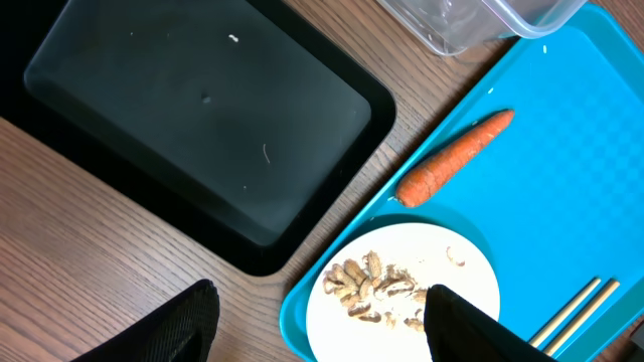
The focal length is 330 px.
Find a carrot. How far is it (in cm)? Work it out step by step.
Pixel: (430, 175)
Edge pixels: (401, 201), (504, 110)
Span in pixels = sqrt((504 - 401)**2 + (201 - 110)**2) = 137 px
True span ~ 12.4 cm
Depth = focal length * true span / span in pixels = 330 * 12.4 / 137 = 29.9 cm
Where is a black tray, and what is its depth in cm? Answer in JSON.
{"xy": [226, 119], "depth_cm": 27.9}
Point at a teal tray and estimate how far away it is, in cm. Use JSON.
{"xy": [541, 200], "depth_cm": 32.0}
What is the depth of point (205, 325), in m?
0.086
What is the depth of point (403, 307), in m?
0.305
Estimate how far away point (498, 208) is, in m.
0.318
